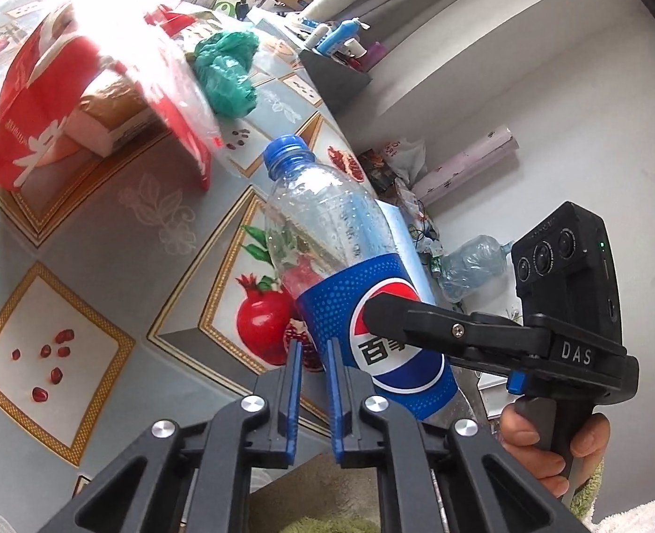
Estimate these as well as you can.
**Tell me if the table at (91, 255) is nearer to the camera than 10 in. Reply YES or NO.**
YES.

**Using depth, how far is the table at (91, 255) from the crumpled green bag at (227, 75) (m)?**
0.16 m.

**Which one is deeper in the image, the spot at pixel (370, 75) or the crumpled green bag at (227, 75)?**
The spot at pixel (370, 75).

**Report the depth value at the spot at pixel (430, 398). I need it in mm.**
119 mm.

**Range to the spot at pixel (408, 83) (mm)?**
1139 mm.

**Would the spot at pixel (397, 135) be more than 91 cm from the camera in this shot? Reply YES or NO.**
YES.

